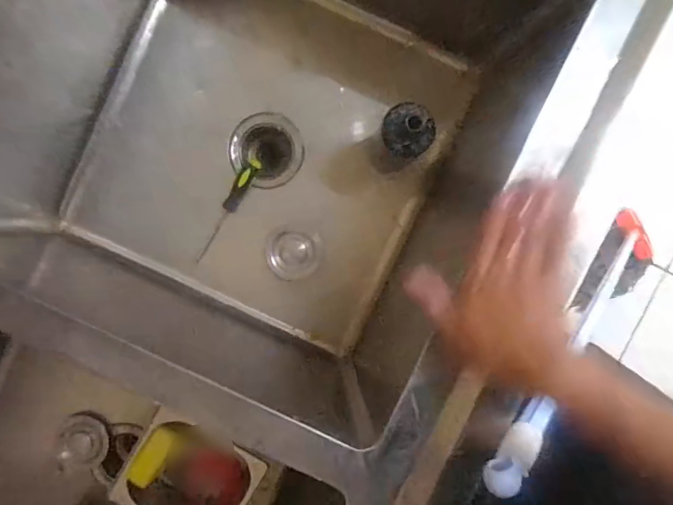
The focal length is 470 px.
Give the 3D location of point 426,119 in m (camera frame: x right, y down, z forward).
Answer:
(0.139, -0.208, 0.746)

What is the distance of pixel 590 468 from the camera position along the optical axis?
40.6cm

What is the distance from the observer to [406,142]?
740mm

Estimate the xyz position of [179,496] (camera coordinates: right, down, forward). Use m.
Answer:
(-0.227, 0.351, 0.656)

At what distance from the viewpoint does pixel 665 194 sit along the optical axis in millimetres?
1577

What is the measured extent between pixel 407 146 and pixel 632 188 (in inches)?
48.30

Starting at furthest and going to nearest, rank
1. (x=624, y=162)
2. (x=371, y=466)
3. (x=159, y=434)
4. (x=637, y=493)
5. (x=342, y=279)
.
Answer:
1. (x=624, y=162)
2. (x=342, y=279)
3. (x=159, y=434)
4. (x=371, y=466)
5. (x=637, y=493)

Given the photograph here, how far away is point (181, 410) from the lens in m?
0.687

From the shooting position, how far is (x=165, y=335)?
76.3 centimetres

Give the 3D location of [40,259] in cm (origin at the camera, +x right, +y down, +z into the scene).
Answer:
(-43.7, 1.1, 65.3)

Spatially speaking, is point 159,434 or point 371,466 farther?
point 159,434

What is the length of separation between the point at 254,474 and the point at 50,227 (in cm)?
49.2

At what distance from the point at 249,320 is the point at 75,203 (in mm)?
307

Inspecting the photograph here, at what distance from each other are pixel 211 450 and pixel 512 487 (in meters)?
0.476

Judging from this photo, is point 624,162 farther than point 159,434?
Yes

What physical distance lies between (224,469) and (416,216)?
491 mm

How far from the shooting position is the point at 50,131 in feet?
2.178

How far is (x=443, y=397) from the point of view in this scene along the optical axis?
1.420ft

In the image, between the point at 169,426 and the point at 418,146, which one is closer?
the point at 169,426

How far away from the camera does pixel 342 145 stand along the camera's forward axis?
0.740 m

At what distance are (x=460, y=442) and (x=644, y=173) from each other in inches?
59.30

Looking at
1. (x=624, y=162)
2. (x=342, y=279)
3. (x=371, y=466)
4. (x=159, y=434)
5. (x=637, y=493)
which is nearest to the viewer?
(x=637, y=493)

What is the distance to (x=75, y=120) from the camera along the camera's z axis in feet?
2.288
